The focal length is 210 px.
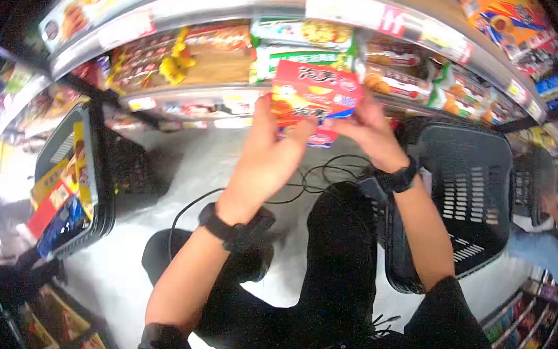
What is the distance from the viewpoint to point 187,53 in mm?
393

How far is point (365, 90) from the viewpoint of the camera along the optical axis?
28.4 cm

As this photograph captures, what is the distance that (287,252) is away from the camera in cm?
74.9

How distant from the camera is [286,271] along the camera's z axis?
0.75m

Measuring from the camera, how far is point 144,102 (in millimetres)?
437

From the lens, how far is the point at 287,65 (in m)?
0.24

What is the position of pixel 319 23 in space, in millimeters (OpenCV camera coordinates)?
(69, -267, 287)

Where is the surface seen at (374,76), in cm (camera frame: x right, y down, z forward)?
(19.7, -20.5, 36.1)

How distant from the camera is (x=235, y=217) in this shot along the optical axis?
205mm

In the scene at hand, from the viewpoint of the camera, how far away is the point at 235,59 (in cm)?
41.0

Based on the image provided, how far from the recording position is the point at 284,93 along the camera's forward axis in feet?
0.84

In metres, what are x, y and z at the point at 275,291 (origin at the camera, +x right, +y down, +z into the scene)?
(-0.015, 0.484, 0.753)
